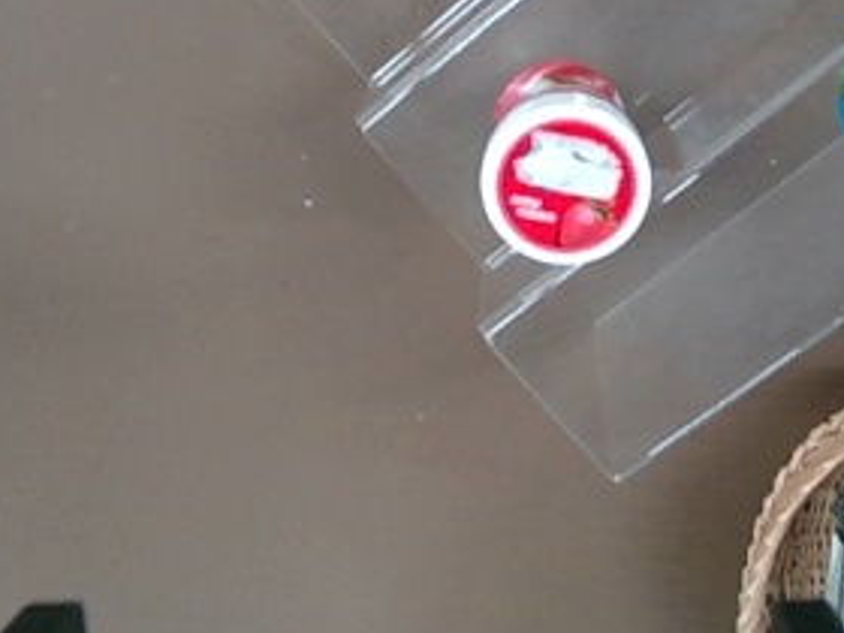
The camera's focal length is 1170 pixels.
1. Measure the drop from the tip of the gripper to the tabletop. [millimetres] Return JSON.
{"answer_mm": 397}
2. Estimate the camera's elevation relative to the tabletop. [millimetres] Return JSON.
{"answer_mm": 528}
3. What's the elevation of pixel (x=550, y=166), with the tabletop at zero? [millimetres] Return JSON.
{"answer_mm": 171}
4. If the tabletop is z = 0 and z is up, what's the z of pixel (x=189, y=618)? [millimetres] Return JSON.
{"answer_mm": 0}
